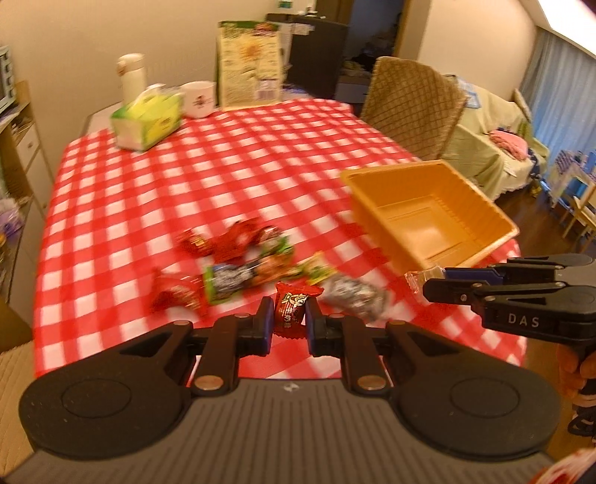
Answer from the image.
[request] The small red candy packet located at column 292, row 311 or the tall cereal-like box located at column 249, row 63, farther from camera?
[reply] tall cereal-like box
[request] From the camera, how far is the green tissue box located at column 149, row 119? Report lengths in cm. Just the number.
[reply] 47.0
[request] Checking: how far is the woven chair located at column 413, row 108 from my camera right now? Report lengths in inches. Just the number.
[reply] 38.0
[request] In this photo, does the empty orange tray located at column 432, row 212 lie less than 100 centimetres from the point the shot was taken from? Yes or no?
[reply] yes
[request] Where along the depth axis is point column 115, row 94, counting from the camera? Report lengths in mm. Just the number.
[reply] 1014
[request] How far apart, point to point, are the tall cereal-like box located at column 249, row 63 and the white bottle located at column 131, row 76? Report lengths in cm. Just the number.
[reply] 32.9
